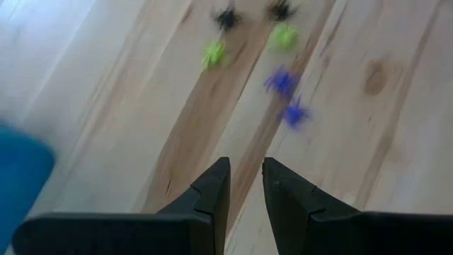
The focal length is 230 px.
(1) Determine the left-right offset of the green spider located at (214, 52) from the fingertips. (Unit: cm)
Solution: left: 2.3 centimeters
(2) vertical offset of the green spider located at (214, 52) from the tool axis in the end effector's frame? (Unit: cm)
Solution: up: 5.0 centimeters
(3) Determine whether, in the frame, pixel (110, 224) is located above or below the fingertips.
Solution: below
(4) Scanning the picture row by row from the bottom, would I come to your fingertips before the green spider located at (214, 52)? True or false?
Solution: true
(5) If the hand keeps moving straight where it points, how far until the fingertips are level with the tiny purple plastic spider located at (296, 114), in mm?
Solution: approximately 110 millimeters
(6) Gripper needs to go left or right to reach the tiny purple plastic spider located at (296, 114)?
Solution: right
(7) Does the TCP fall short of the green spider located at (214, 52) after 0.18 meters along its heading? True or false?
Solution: false
